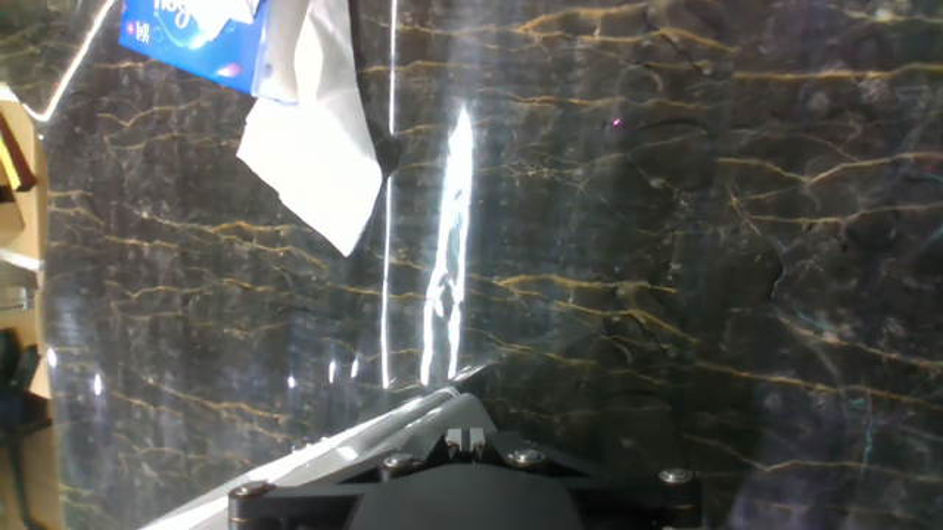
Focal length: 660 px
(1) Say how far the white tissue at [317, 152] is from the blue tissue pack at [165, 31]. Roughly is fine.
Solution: about 13 centimetres
